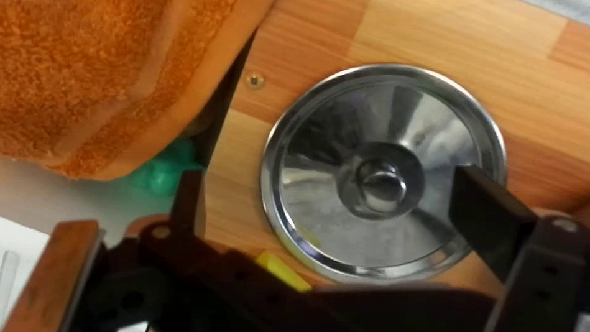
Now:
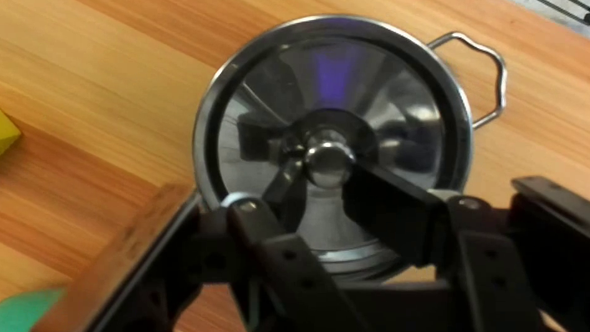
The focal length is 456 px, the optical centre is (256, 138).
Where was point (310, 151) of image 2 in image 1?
moved
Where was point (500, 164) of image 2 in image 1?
out of view
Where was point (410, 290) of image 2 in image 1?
on the gripper
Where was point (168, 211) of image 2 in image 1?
moved
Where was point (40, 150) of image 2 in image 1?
hidden
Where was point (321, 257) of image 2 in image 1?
on the gripper
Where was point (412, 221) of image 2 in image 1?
on the gripper
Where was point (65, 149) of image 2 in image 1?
hidden
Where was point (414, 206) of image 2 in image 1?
on the gripper
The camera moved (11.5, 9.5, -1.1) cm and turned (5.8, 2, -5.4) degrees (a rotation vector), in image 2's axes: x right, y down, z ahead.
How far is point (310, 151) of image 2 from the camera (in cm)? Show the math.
Same point in image 1: it moved, so can't triangulate
Depth by eye ≈ 16.8 cm
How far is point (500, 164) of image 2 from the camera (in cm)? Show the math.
Same point in image 1: out of view, so can't triangulate
Depth by eye ≈ 20.6 cm
